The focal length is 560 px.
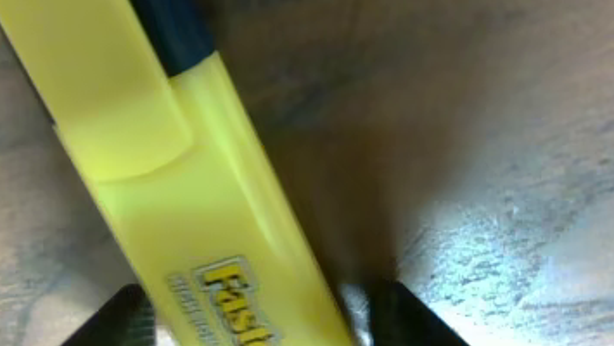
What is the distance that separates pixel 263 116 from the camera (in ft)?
0.28

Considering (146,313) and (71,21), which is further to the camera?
(146,313)

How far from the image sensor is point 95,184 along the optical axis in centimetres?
7.5

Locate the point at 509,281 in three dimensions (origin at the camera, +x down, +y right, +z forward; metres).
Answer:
(0.018, 0.033, 0.098)

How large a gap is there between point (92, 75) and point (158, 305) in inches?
1.42

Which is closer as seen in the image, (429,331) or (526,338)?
(429,331)

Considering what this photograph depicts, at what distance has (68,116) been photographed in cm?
7.0

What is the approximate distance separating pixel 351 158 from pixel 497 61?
0.03m

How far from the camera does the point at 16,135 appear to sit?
85 mm

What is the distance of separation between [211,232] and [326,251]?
2.4 cm

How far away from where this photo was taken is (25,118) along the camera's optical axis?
84mm

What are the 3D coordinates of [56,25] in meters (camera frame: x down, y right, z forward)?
(-0.018, -0.031, 0.065)

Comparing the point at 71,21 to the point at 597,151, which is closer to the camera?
the point at 71,21

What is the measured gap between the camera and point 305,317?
8.5 cm

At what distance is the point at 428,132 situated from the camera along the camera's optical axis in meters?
0.09

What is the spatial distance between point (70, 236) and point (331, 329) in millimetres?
46

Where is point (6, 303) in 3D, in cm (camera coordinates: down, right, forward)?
(2.4, -5.5, 9.9)

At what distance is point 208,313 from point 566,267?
5.8 centimetres

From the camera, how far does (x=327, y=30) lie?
79 millimetres

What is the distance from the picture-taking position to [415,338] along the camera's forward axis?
8.2 cm

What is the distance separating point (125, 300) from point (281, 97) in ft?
0.13
